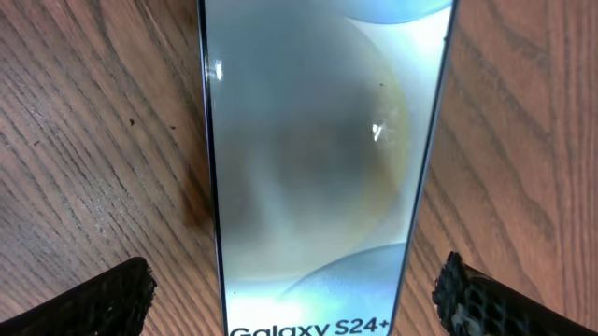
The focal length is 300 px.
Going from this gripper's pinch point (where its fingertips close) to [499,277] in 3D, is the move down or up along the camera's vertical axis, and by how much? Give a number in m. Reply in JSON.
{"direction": "down", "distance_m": 0.020}

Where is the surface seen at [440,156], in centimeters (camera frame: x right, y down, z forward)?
(5.6, -0.5, 12.0)

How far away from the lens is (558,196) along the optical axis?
0.136 m

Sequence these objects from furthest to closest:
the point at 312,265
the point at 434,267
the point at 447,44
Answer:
the point at 434,267
the point at 312,265
the point at 447,44

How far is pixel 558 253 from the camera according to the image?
5.84 inches

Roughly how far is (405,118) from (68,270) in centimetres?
13.6

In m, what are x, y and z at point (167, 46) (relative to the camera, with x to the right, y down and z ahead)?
(-0.041, -0.038, 0.093)

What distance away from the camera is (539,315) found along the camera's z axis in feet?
0.203

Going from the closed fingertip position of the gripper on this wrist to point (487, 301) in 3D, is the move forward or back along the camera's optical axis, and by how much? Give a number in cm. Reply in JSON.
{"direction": "back", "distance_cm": 2.1}

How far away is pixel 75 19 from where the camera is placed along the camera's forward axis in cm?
8.7

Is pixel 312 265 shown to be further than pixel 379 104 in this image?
Yes

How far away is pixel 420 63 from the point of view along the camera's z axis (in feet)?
0.309

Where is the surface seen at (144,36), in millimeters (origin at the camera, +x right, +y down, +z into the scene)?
(-47, -40, 91)

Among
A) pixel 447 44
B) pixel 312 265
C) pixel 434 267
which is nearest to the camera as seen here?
pixel 447 44

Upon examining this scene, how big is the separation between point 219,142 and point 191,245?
48mm

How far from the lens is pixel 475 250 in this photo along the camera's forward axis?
0.459 feet

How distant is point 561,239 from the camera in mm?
145

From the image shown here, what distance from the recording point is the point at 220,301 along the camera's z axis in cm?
12.1

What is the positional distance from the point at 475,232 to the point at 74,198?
6.39 inches

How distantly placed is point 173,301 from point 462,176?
0.131m

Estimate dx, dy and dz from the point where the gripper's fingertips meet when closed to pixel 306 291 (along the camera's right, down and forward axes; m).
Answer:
(0.003, 0.016, 0.027)

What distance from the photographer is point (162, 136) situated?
102mm

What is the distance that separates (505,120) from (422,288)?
0.083 meters

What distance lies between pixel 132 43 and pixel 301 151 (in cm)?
6.2

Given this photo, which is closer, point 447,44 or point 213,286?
point 447,44

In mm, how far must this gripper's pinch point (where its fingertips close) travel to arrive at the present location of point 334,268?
29
